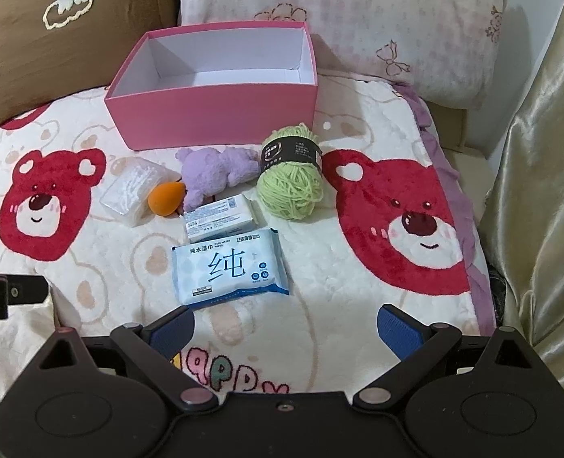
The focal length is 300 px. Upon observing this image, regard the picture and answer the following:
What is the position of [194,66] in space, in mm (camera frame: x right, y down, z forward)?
(-149, -281, 452)

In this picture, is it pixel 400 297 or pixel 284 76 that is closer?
pixel 400 297

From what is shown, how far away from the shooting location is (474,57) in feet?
1.329

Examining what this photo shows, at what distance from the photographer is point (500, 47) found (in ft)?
1.213

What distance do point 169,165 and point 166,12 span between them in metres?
0.280

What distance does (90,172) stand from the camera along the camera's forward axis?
0.361 meters

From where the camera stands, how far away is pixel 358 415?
0.050 meters

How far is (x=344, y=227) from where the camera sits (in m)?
0.335

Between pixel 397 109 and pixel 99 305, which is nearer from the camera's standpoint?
pixel 99 305

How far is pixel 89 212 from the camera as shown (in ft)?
1.095

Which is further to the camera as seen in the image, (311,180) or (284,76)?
(284,76)

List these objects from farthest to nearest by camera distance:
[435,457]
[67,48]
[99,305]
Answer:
[67,48]
[99,305]
[435,457]

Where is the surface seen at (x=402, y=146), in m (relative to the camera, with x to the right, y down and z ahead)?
(0.172, -0.121, 0.401)

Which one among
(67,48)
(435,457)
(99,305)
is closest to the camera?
(435,457)

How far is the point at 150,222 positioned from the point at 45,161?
24.7 cm

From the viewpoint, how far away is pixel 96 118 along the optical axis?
0.402 meters

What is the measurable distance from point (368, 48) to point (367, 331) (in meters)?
0.473

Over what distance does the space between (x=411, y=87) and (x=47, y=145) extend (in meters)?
0.657

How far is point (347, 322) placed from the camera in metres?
0.284

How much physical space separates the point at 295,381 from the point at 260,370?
34mm

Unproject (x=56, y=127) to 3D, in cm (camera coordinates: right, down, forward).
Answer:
(-38.9, -18.1, 39.6)

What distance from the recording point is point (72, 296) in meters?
0.278

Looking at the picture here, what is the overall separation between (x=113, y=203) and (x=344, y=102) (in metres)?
0.364
